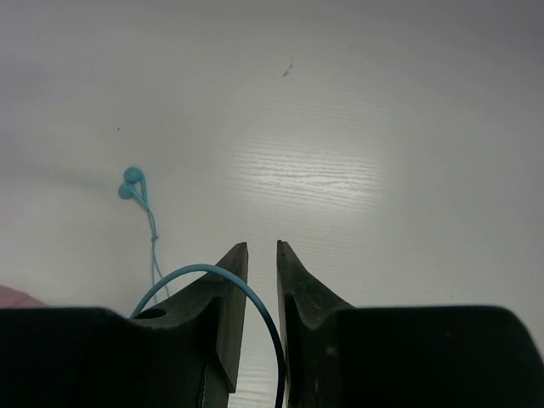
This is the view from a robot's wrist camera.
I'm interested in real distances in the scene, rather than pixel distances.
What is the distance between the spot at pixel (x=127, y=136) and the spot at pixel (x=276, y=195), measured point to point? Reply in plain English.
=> Around 16.4 centimetres.
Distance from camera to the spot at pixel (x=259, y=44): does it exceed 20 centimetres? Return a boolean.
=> true
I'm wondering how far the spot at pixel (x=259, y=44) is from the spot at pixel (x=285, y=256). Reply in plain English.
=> ~31.5 centimetres
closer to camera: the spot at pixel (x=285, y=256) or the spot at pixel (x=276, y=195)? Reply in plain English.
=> The spot at pixel (x=285, y=256) is in front.
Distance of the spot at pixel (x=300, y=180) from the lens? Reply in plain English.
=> Looks like 35.7 centimetres.
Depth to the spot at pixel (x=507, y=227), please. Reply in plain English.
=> About 38.0 centimetres from the camera.
